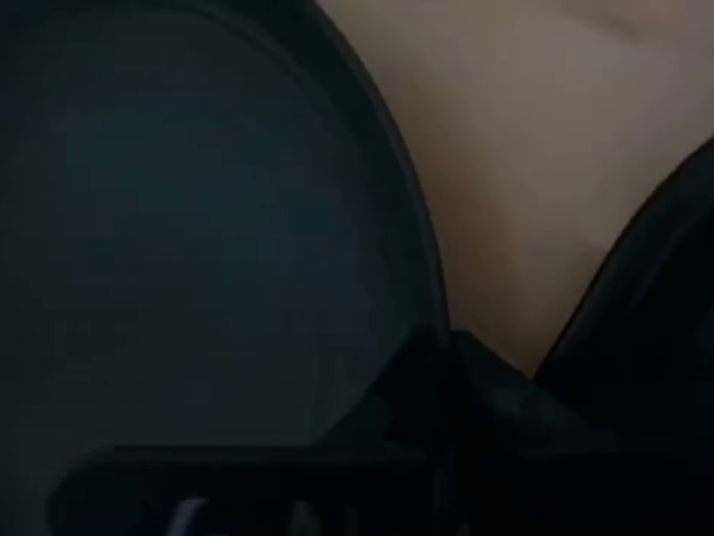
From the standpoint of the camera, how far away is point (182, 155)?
145 mm

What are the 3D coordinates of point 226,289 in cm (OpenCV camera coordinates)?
(-3.7, 0.6, 14.2)

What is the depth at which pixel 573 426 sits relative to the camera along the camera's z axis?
0.062 m

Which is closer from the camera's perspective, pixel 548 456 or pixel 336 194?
pixel 548 456

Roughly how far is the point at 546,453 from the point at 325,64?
0.105 m

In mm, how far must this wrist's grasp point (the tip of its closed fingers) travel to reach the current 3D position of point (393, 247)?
31

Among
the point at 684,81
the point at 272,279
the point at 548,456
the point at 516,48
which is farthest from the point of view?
the point at 272,279

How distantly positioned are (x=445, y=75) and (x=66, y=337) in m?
0.143

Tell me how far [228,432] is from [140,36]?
0.392 ft

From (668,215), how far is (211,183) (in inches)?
4.59

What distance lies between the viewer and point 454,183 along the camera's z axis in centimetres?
12.3

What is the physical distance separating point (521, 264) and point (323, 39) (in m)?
0.073

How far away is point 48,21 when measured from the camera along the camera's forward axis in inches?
6.26

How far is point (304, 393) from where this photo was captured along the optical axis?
0.134 metres

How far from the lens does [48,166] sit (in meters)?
0.163

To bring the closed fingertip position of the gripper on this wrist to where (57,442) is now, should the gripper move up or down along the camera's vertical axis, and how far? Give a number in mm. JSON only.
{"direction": "down", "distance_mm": 38}

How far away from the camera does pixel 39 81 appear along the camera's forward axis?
162 mm

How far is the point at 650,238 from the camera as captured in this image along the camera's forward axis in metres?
0.094

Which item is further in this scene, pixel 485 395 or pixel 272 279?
pixel 272 279

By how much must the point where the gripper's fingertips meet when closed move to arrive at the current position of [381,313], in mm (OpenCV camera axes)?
(-14, -8, 17)

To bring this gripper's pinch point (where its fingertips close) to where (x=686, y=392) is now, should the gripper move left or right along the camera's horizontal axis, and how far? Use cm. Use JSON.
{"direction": "right", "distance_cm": 4.8}

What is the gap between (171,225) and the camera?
14.7 cm

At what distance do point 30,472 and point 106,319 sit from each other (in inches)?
2.54

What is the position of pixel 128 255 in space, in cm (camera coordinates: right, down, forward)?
(-6.9, -0.4, 15.3)

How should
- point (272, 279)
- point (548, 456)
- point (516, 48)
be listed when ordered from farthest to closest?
point (272, 279), point (516, 48), point (548, 456)

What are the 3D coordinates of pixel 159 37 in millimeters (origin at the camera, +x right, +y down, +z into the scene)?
(-57, -67, 146)

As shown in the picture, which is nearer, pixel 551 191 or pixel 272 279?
pixel 551 191
